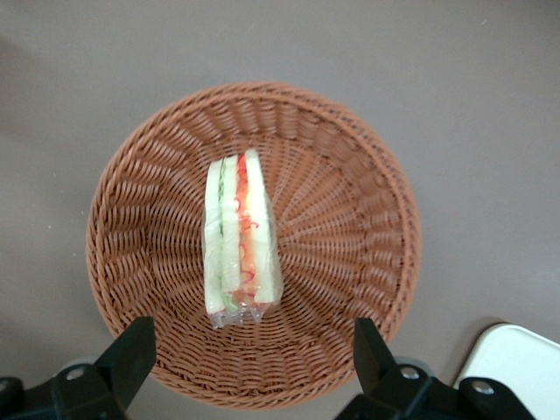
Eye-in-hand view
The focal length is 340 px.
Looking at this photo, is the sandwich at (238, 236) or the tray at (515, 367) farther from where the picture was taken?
The tray.
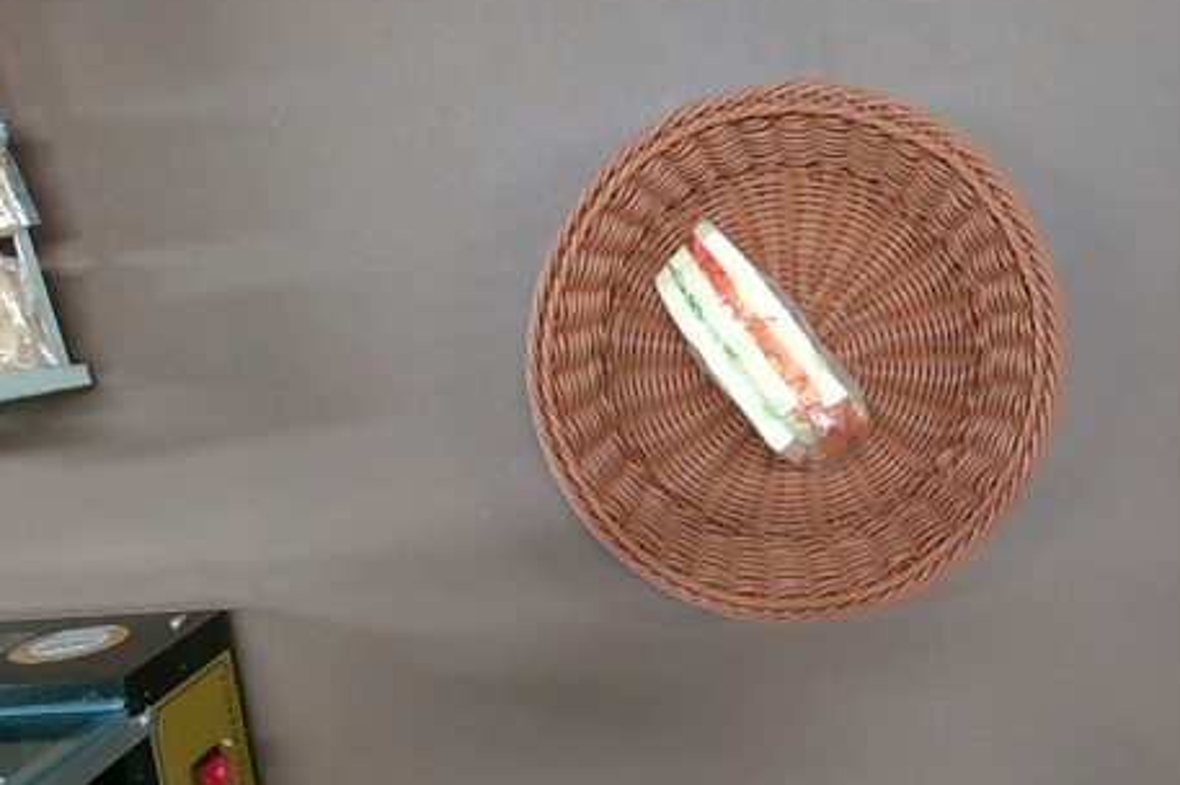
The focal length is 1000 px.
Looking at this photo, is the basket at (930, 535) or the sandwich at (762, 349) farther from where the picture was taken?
The basket.
